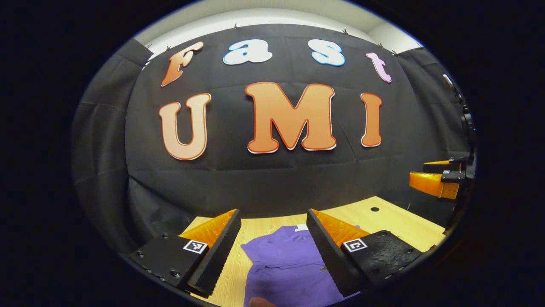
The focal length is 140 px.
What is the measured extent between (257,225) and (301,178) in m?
0.34

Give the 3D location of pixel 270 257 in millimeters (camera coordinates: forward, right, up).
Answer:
(365, -3, -407)

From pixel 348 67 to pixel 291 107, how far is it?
16.13 inches

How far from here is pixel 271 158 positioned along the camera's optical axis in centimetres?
55.4

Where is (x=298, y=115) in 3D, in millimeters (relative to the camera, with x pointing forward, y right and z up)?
(496, 103, 182)

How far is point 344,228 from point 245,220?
0.65 metres

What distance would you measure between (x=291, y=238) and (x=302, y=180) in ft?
0.97

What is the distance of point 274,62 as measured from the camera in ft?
1.48

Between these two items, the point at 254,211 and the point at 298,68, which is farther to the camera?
the point at 254,211

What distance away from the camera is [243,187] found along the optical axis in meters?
0.58

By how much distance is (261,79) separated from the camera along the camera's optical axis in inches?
18.39

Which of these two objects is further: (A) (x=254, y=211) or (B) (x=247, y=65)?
(A) (x=254, y=211)

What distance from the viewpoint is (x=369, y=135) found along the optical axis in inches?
21.11

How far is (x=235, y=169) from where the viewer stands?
1.826 ft

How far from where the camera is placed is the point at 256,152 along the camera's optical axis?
21.13 inches

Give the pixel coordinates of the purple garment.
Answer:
(285,264)

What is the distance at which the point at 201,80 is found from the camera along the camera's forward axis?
46.0 cm
